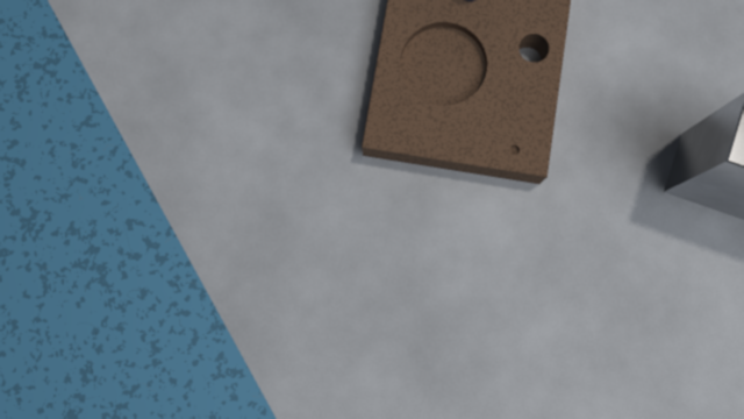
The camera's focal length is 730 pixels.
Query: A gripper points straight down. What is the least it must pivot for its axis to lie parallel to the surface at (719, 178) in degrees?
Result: 0 deg
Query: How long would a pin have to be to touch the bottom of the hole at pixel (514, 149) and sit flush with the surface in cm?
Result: 0.3 cm
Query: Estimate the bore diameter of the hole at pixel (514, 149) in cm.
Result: 0.6 cm
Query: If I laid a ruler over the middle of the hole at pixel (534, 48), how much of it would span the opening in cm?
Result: 1.7 cm
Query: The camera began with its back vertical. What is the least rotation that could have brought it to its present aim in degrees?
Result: 81 deg
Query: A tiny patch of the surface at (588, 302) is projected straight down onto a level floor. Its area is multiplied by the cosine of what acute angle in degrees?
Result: 0 deg
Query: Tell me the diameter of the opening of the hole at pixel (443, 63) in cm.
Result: 5.0 cm
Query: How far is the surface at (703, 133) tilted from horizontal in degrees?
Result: 90 deg
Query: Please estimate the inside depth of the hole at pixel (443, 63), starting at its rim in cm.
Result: 0.7 cm
